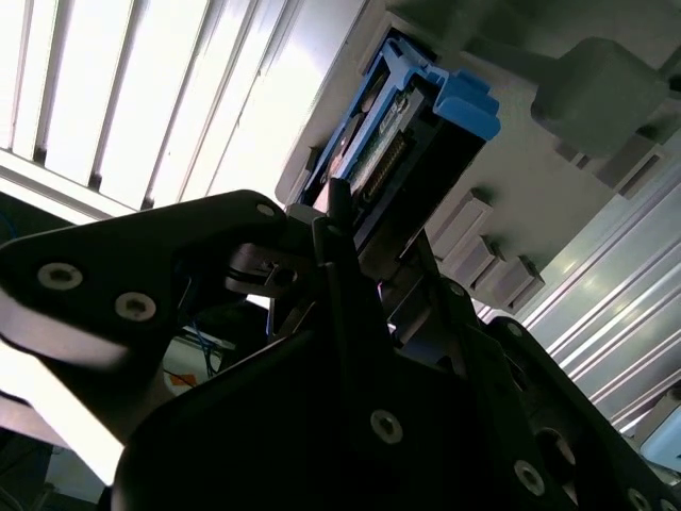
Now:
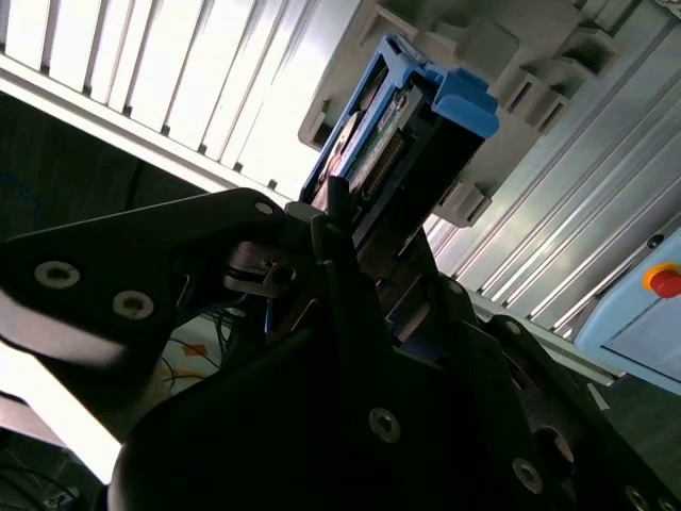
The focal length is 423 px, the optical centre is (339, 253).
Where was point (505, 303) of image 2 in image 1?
hidden
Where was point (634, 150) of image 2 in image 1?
out of view
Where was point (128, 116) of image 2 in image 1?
[42, 165]
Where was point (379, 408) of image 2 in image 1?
on the gripper
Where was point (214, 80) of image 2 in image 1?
[156, 117]
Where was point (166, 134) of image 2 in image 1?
[97, 188]
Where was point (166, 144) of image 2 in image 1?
[98, 201]
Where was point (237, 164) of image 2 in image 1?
hidden
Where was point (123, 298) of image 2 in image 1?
on the gripper
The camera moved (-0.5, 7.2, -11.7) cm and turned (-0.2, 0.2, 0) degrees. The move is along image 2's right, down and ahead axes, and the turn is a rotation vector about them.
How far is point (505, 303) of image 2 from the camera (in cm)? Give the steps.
Same point in image 1: hidden, so can't triangulate
Depth by eye ~ 52.4 cm
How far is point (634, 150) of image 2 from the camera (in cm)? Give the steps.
Same point in image 1: out of view, so can't triangulate
Depth by eye ~ 41.7 cm
